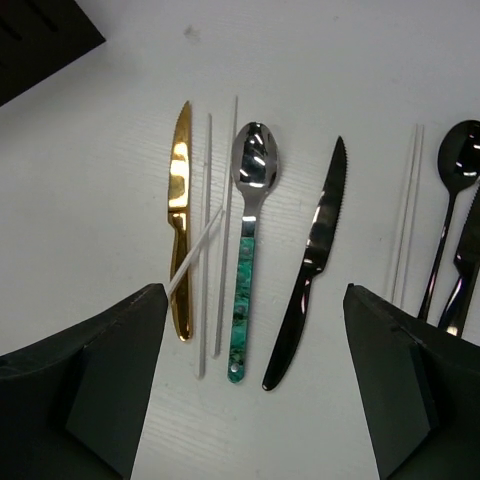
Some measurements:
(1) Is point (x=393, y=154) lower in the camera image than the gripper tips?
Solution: nope
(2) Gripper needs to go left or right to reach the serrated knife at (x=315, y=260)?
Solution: right
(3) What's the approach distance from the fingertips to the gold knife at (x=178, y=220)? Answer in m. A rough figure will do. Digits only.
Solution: 0.16
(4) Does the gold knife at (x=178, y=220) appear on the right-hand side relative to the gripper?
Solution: nope
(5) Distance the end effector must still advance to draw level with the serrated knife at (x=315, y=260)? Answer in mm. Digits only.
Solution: 112
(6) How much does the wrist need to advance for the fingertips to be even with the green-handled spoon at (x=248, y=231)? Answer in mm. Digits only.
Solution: 136
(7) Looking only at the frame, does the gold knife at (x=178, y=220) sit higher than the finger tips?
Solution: yep
